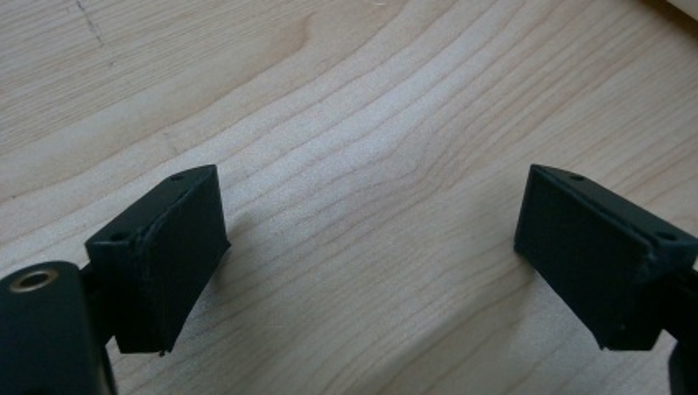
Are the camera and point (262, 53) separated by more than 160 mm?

No.

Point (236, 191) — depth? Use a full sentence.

Point (236, 191) has a depth from the camera of 108 mm.

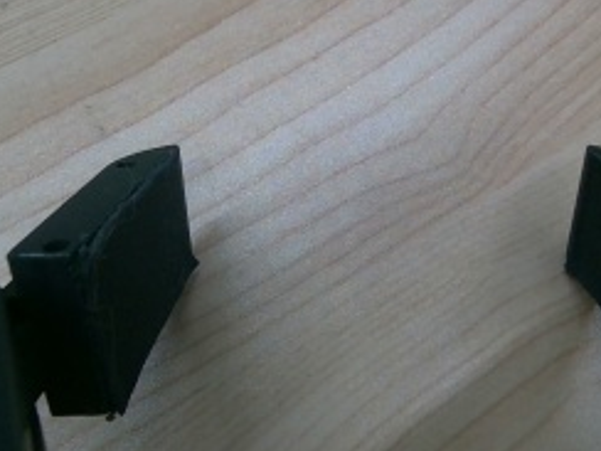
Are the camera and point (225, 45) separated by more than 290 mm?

No.

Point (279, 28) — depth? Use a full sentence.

Point (279, 28) has a depth from the camera of 127 mm.

